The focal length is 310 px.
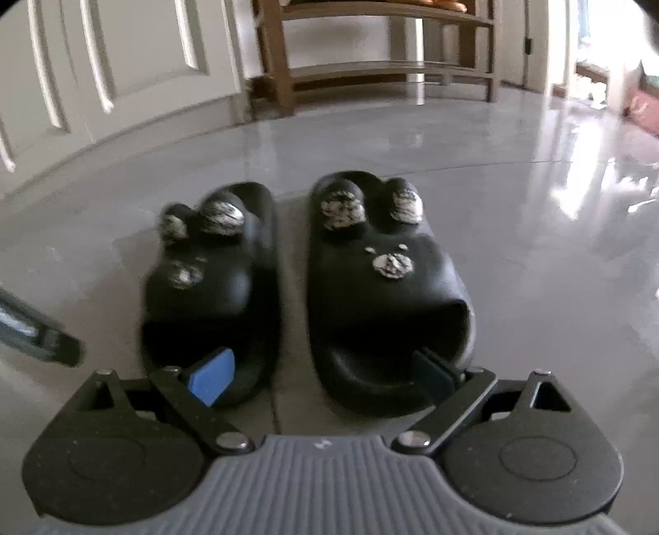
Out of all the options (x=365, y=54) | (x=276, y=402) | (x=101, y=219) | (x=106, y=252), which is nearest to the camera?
(x=276, y=402)

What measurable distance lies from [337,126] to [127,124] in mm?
506

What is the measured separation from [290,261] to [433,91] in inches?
33.94

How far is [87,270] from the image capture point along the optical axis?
11.45 inches

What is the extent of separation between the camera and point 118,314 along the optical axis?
23.6 cm

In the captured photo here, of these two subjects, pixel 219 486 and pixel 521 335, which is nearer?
pixel 219 486

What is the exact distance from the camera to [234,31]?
1.620 ft

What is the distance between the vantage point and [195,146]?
0.562 meters

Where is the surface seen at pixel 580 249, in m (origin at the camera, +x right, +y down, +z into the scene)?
(0.276, -0.032, 0.253)

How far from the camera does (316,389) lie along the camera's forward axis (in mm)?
187

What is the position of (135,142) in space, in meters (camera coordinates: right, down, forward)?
(-0.483, -0.342, 0.604)

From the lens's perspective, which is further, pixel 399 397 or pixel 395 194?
pixel 395 194

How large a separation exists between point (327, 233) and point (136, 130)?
699mm

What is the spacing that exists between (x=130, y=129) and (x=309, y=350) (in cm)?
72.9

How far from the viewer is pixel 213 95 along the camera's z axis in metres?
0.582

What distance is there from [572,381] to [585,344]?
0.132 feet

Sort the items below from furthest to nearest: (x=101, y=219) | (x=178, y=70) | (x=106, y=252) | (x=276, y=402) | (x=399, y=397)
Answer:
(x=178, y=70) → (x=101, y=219) → (x=106, y=252) → (x=276, y=402) → (x=399, y=397)

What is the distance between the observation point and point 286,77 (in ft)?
1.938

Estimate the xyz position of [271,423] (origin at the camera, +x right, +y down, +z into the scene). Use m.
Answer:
(-0.035, 0.089, 0.172)

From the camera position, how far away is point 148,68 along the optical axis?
0.481m

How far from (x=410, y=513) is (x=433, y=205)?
32.4 cm

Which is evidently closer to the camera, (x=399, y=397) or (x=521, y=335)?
(x=399, y=397)

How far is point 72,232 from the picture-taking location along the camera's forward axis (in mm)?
371
